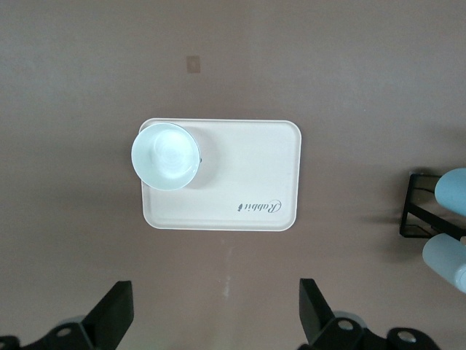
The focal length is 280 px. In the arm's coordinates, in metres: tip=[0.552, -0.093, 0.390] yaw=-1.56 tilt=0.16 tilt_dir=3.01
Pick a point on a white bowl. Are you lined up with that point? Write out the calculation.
White bowl: pixel (165, 154)
Where the gripper would land: (234, 160)
Offset right in the image ≈ -0.129 m
Offset up in the image ≈ 0.016 m
Image right, in the arm's axes = (cos(yaw), sin(yaw)) = (cos(-1.56), sin(-1.56)) = (0.011, -1.000)
Image up, in the arm's axes = (-sin(yaw), cos(yaw)) = (1.000, 0.011)
Move = offset right × image right + offset up × image up = -0.129 × (0.011, -1.000) + 0.016 × (1.000, 0.011) = (0.015, 0.129) m
Goal = tip + move = (0.552, -0.093) + (0.015, 0.129) = (0.567, 0.036) m
Distance to move = √(0.015² + 0.129²) = 0.130 m
Lined up (within 0.02 m)? 0.130 ≥ 0.02, so no
